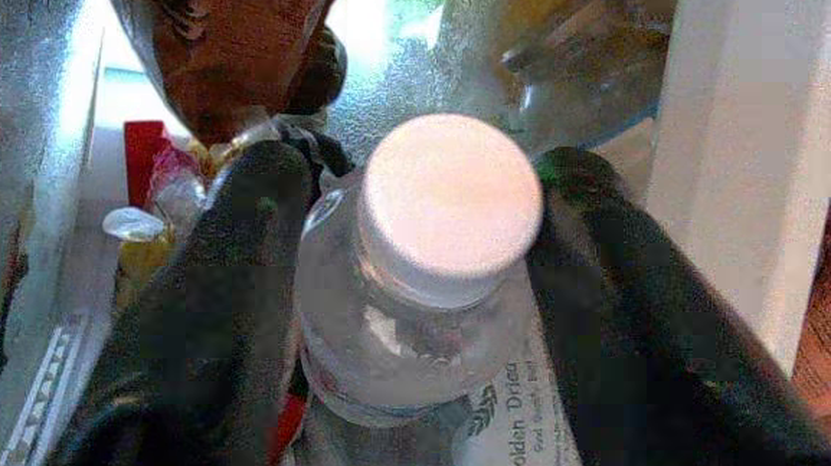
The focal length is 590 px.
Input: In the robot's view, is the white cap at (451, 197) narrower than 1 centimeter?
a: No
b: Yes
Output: a
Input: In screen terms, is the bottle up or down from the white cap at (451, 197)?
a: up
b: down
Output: b
